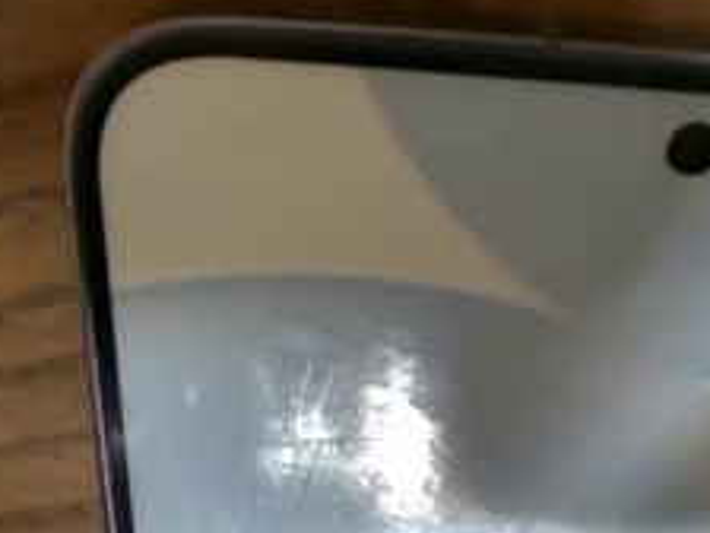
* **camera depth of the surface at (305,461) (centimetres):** 8.0
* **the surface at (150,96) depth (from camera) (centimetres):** 6.9
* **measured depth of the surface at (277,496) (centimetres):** 8.2
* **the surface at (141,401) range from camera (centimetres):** 7.9
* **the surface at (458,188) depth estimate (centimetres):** 7.0
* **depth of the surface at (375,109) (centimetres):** 6.8
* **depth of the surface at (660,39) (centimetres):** 6.6
